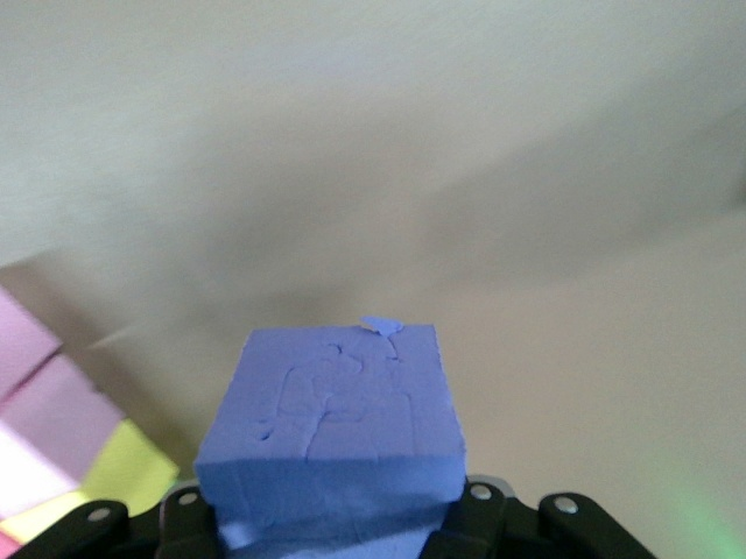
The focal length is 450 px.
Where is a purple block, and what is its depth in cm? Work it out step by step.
Location: (335, 439)
Endpoints: (203, 441), (460, 426)
Size in the image = √((460 - 203)² + (441 - 426)²) = 257 px
Real size ≈ 6.0 cm
Distance from the camera = focal length × real size / size in the image = 450 × 6.0 / 257 = 10.5 cm
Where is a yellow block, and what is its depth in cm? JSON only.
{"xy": [131, 472], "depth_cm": 30.2}
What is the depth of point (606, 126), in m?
0.23
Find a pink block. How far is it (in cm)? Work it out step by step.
Location: (55, 412)
Endpoints: (24, 384), (103, 444)
Size in the image = √((103 - 24)² + (444 - 384)²) = 99 px
Real size ≈ 6.0 cm
Distance from the camera = focal length × real size / size in the image = 450 × 6.0 / 99 = 27.3 cm
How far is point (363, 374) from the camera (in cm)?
12.3
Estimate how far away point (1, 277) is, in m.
0.27
